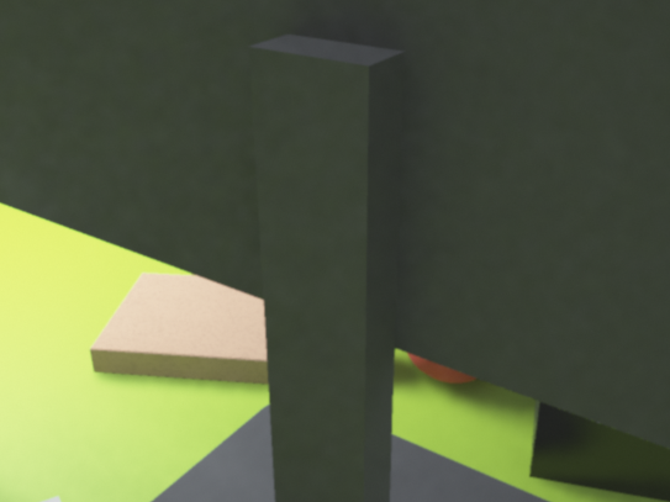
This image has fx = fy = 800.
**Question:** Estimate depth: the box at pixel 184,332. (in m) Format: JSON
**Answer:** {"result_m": 0.60}

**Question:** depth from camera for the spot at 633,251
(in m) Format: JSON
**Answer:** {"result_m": 0.28}

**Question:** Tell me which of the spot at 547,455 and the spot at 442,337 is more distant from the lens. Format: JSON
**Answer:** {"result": "spot at 547,455"}

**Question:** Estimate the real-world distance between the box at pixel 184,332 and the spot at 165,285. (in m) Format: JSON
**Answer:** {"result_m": 0.08}

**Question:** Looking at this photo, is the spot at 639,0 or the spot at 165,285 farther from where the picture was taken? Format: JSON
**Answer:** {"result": "spot at 165,285"}

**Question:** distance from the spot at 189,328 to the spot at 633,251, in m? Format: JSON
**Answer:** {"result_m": 0.39}

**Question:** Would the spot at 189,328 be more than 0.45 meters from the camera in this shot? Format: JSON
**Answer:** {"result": true}

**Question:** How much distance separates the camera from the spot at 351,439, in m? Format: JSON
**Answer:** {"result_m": 0.37}

